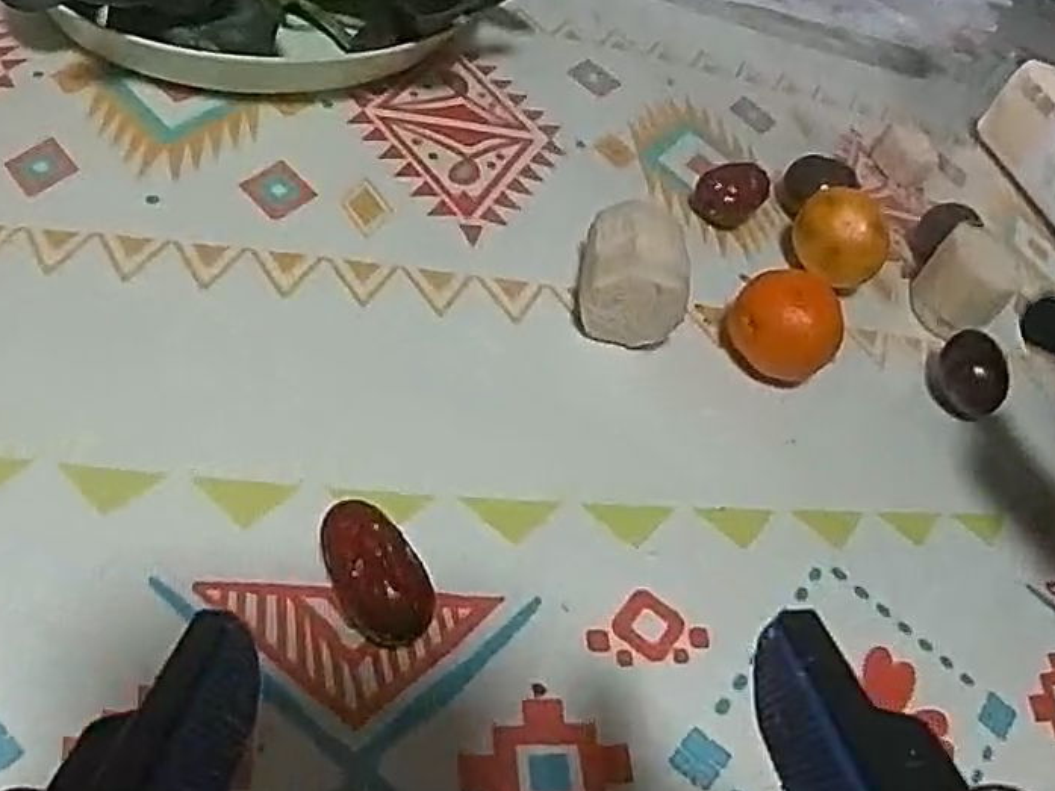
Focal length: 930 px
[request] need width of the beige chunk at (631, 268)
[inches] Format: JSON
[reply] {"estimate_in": 1.1}
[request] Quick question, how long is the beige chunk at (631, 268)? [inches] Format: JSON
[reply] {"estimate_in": 1.6}
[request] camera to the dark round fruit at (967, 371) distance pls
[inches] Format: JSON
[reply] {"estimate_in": 10.9}
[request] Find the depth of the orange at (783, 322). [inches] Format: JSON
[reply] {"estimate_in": 9.9}
